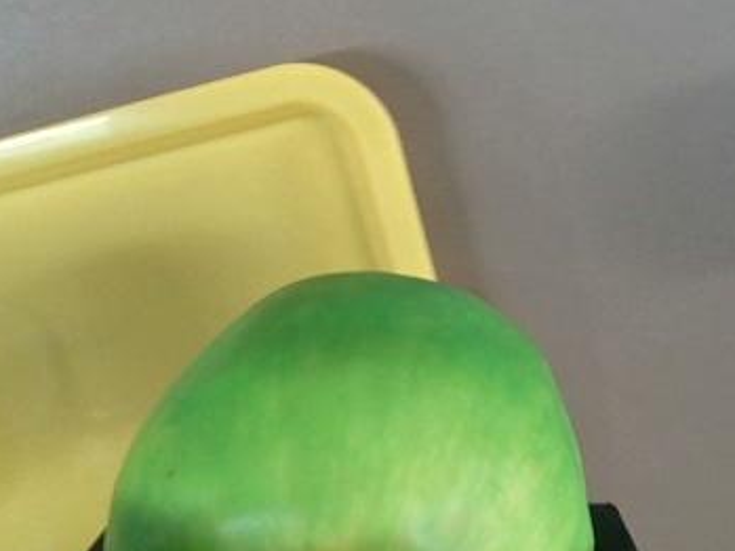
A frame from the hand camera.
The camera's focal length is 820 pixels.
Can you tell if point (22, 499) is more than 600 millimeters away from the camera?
no
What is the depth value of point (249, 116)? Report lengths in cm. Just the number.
31.0
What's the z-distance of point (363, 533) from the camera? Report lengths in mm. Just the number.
109
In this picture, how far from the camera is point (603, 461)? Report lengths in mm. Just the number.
377
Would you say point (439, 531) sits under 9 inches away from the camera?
yes
